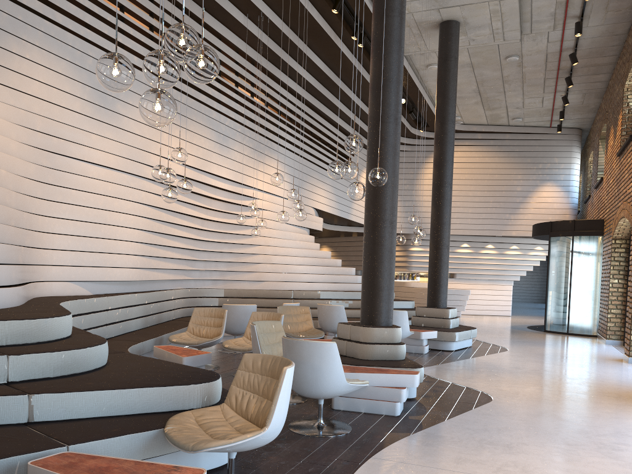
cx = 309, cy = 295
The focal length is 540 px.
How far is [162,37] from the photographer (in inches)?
97.5

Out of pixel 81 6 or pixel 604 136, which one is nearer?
pixel 81 6

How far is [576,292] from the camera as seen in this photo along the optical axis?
13.0 meters

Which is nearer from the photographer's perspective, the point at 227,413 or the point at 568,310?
the point at 227,413

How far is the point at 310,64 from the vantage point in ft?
37.0

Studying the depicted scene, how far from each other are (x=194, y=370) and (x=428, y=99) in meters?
12.8

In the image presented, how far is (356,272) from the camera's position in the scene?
69.3 feet

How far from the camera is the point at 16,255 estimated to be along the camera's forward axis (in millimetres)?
5044

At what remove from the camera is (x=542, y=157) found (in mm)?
17308

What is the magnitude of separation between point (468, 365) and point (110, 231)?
534cm

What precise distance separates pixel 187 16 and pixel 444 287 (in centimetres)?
633

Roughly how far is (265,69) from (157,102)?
903 centimetres

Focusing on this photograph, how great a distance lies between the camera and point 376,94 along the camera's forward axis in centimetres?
605

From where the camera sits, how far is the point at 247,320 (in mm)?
8398

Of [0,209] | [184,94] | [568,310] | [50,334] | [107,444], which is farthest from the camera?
[568,310]

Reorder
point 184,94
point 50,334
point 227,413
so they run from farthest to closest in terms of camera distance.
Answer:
point 184,94
point 50,334
point 227,413

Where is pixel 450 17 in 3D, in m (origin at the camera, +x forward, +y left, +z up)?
(9.89, -2.57, 5.06)

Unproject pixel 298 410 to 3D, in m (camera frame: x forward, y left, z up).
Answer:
(5.08, 0.11, -1.07)

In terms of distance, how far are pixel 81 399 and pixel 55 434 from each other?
29cm

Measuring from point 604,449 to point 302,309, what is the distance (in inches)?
197

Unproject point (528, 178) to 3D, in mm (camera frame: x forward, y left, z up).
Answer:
(17395, -6999, 3766)

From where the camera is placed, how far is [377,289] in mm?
6101

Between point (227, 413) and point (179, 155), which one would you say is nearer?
point (227, 413)
